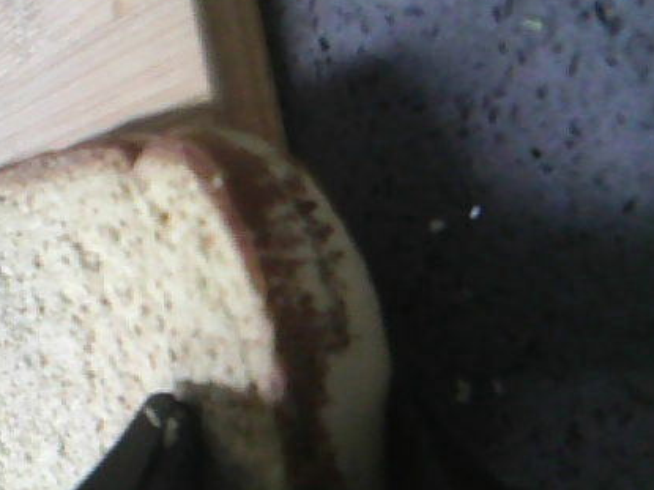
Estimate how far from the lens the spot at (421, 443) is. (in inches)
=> 3.7 in
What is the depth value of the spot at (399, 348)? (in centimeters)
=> 13.7 cm
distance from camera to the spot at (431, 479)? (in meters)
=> 0.086 m
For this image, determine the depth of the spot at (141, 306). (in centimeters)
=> 11.8 cm
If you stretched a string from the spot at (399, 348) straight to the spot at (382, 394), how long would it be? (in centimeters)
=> 3.9 cm
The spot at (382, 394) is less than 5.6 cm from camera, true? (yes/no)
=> No
